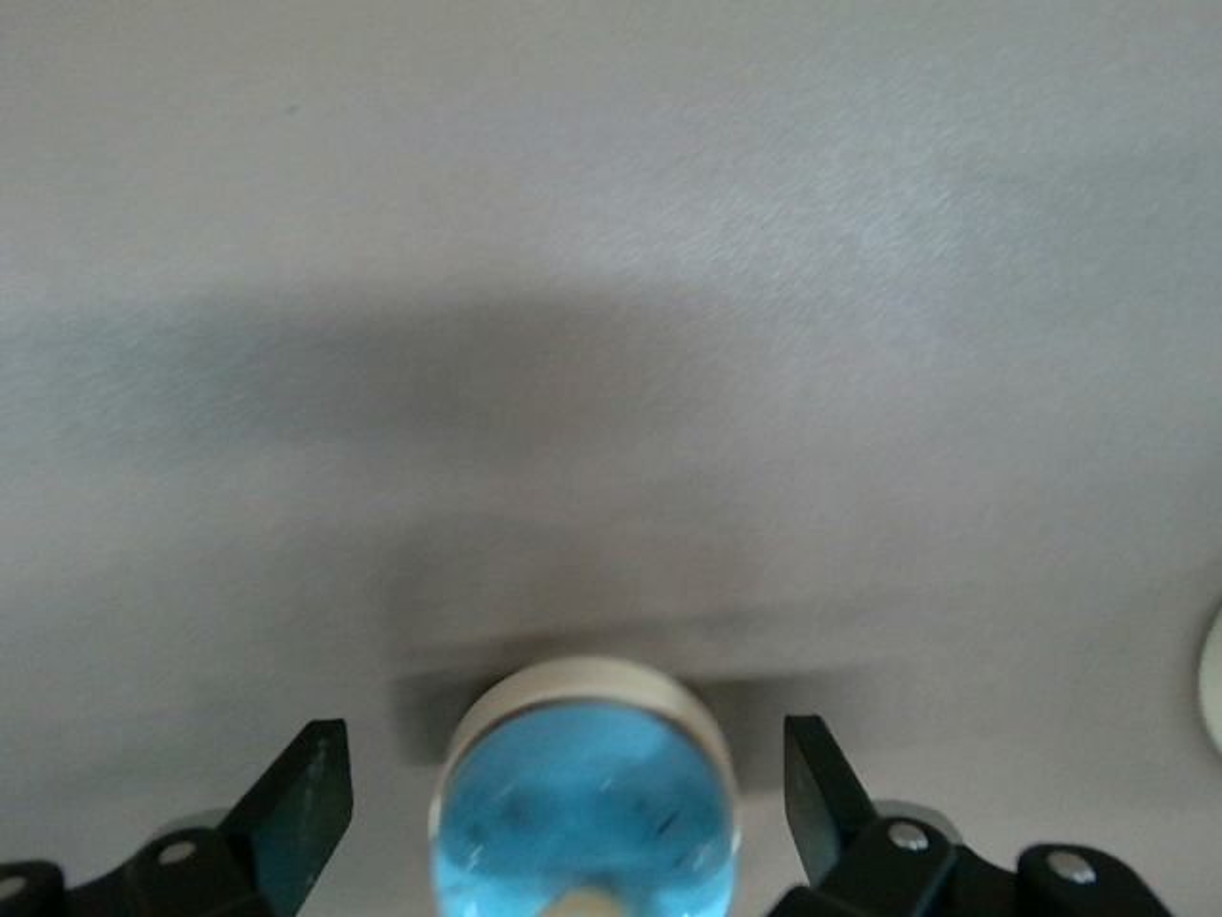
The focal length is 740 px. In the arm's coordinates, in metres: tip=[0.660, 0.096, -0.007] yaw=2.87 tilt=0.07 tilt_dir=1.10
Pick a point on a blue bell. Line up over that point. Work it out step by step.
Blue bell: pixel (583, 801)
Where the gripper would land: (566, 730)
Gap right in the picture ≈ 0.005 m
Gap up in the picture ≈ 0.009 m (measured parallel to the ground, though from here the point appears below the landing spot)
Picture right, in the arm's axes = (cos(yaw), sin(yaw)) = (cos(2.87), sin(2.87)) = (-0.963, 0.268)
Picture up, in the arm's axes = (-sin(yaw), cos(yaw)) = (-0.268, -0.963)
Move = gap right × picture right + gap up × picture up = 0.005 × (-0.963, 0.268) + 0.009 × (-0.268, -0.963) = (-0.007, -0.007) m
Goal = tip + move = (0.660, 0.096) + (-0.007, -0.007) = (0.653, 0.089) m
Distance to move = √((-0.007)² + (-0.007)²) = 0.010 m
Lined up before moving (within 0.02 m)? 0.010 < 0.02, so yes
